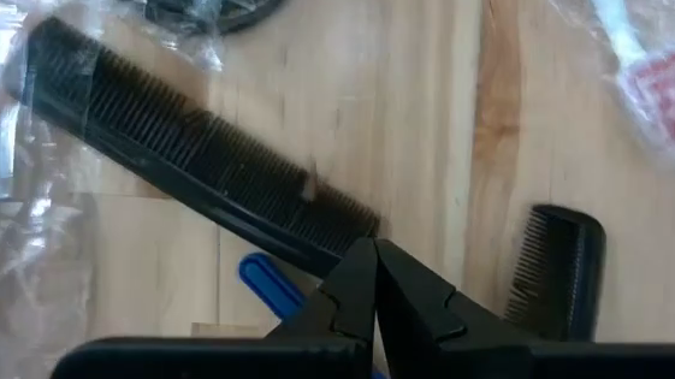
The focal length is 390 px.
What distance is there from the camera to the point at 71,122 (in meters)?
0.122

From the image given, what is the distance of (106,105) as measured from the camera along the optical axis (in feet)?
0.398

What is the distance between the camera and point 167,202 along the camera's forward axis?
127 millimetres

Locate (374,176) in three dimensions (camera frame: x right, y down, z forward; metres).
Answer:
(0.012, -0.004, 0.128)

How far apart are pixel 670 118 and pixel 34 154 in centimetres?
20.9

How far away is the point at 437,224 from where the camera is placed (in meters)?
0.128

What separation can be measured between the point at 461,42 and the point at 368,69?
0.105ft

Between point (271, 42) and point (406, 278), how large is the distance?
0.293 ft

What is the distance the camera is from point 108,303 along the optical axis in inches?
4.93

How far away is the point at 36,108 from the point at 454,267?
14.5 centimetres

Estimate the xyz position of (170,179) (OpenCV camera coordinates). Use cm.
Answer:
(-5.1, -0.3, 12.0)

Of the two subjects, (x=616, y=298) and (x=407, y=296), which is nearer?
(x=407, y=296)

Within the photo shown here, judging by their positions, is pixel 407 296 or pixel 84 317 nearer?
pixel 407 296

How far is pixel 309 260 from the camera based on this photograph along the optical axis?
0.405 ft

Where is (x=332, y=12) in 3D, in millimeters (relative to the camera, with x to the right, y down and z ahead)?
(-2, -58, 129)

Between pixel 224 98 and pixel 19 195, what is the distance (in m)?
0.074

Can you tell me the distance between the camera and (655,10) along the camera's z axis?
0.126 m

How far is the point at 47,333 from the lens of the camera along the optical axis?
12.5 cm

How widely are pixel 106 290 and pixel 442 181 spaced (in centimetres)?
11.5

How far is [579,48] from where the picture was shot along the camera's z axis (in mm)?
129

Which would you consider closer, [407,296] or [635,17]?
[407,296]
